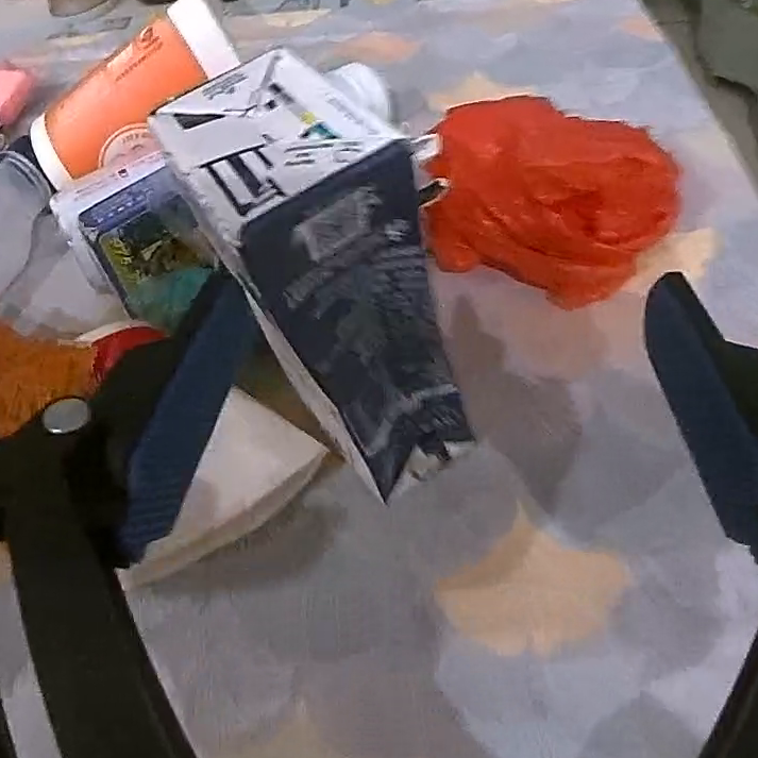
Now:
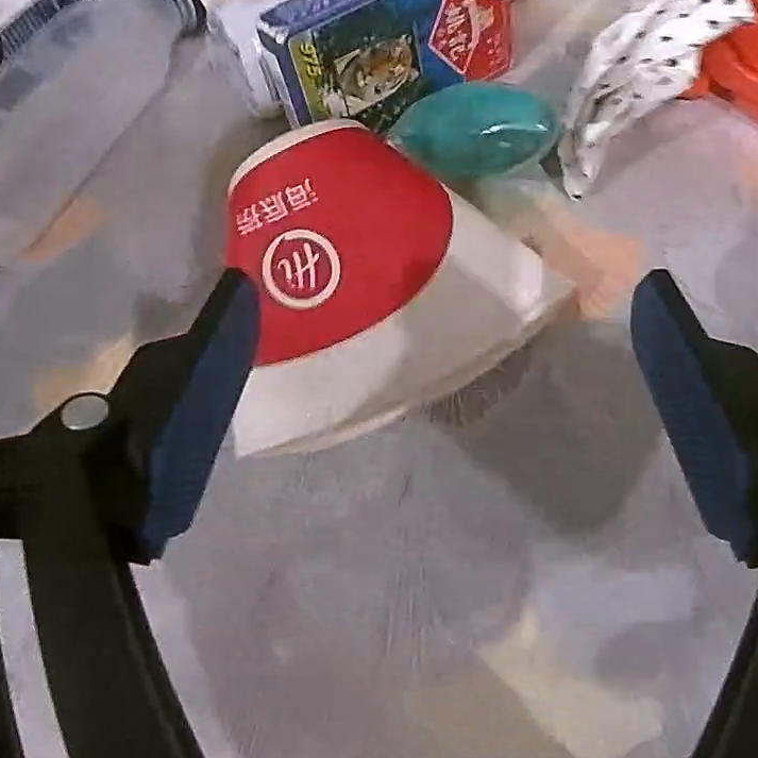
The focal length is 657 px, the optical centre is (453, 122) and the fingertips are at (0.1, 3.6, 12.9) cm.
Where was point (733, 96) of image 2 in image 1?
[503, 264]
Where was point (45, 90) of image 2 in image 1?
out of view
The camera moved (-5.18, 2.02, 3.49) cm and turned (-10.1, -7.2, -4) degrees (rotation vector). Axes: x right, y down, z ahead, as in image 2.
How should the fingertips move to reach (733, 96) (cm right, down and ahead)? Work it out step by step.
In image 1: (503, 264)
Lens distortion: too large to triangulate
Depth by eye ≈ 23.6 cm
Right of the camera ≈ 10.7 cm
Down from the camera ≈ -1.0 cm
Offset = (right, down, depth) − fingertips = (10.7, -1.0, 23.6) − (0.1, 3.6, 12.9) = (10.6, -4.6, 10.7) cm
Between the fingers? no
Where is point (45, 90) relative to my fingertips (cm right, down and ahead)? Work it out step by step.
In image 1: out of view, so can't triangulate
Depth by eye ≈ 20.9 cm
Right of the camera ≈ -15.1 cm
Down from the camera ≈ -1.2 cm
Offset = (right, down, depth) − fingertips = (-15.1, -1.2, 20.9) − (0.1, 3.6, 12.9) = (-15.2, -4.8, 8.0) cm
Between the fingers? no
